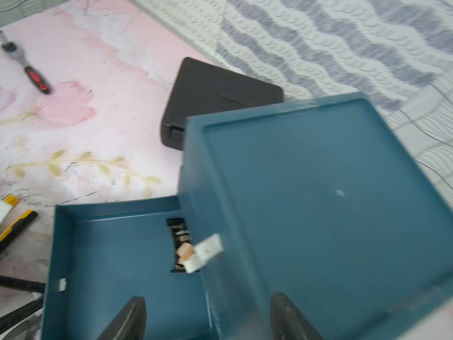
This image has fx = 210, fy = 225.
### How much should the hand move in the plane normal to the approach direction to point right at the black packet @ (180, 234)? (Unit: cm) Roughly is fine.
left: 4 / down: 13

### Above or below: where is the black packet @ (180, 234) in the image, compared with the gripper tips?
above

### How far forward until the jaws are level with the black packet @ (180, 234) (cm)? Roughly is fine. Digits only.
21

